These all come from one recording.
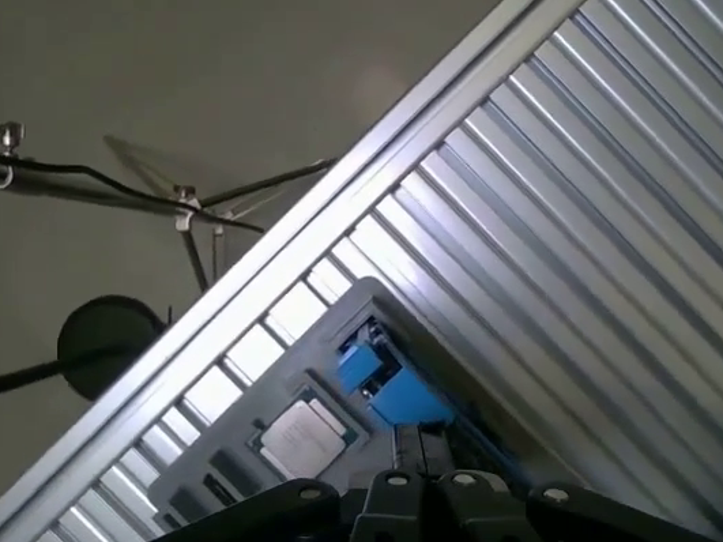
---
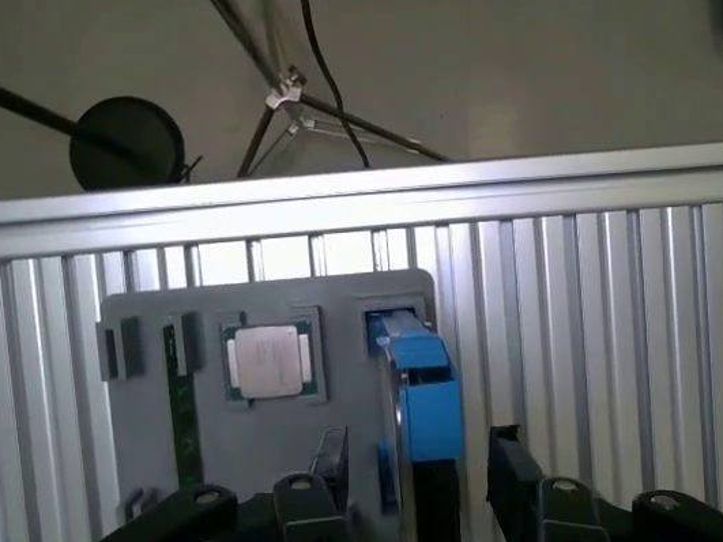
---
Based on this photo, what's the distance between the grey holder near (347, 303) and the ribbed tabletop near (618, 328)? 17.2 cm.
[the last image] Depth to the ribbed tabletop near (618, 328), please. 33.6 cm.
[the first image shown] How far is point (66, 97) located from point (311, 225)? 111.0 cm.
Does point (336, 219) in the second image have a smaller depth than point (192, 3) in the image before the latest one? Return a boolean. True
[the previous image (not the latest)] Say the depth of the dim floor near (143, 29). 120.2 cm.
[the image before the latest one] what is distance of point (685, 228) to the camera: 34.3 cm.
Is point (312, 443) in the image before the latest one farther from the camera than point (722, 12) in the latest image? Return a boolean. False
